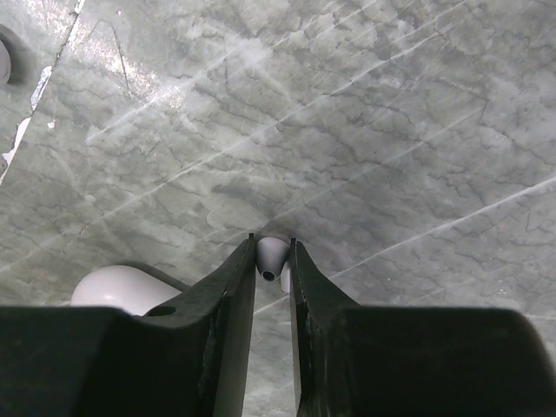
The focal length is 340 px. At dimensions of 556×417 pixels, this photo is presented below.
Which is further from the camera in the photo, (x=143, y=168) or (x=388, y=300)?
(x=388, y=300)

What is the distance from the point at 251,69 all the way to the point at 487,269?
13.8cm

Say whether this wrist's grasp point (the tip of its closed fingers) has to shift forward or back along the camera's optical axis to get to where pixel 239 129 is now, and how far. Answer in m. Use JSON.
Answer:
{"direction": "back", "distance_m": 0.019}

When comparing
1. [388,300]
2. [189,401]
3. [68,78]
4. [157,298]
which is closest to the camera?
[189,401]

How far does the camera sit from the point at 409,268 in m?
0.158

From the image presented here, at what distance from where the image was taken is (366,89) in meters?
0.124

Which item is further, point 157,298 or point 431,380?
point 157,298

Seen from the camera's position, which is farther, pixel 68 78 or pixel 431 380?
pixel 68 78

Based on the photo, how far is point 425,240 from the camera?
15.2cm

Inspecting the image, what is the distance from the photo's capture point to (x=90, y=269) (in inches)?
6.24

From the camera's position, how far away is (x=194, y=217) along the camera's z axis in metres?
0.147

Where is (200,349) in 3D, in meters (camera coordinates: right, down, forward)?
(-0.013, 0.022, 0.052)

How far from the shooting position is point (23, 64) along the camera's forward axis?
0.121 meters

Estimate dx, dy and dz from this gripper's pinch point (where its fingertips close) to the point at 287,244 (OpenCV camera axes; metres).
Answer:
(0.007, -0.002, 0.001)

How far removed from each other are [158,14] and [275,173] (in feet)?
0.226

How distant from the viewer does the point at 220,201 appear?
14.4cm

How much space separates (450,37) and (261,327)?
0.492 ft

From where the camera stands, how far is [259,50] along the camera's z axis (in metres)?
0.119

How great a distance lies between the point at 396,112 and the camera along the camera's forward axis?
0.420 ft

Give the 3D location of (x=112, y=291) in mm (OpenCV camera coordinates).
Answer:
(-71, 35, 139)

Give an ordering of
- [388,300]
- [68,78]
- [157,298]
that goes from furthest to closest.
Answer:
1. [388,300]
2. [157,298]
3. [68,78]

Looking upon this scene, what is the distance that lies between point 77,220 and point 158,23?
0.089 meters

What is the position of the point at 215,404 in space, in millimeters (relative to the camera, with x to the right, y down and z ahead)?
(-14, 42, 71)

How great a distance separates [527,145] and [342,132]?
0.074 metres

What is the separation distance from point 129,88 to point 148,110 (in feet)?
0.033

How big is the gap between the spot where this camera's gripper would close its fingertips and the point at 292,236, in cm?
1.0

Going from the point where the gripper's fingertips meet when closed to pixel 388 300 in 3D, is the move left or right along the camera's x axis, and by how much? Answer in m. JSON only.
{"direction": "right", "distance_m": 0.056}
